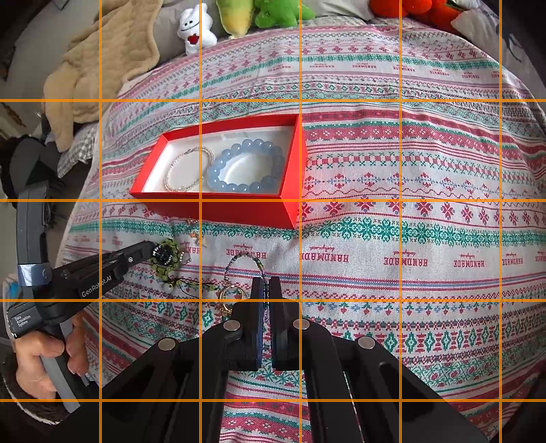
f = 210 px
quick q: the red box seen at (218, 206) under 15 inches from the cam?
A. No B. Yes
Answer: B
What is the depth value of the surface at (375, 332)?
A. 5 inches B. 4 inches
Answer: A
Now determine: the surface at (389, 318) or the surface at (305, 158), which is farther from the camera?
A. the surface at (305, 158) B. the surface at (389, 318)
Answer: A
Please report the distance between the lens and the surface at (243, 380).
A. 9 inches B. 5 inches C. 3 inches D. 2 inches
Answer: B
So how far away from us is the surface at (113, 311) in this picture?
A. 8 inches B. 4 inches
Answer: A
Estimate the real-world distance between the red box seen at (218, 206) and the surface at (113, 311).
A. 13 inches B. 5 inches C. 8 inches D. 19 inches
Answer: C
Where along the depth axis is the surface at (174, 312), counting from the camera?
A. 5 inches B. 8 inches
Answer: B
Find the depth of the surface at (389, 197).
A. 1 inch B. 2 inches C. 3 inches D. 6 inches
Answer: D
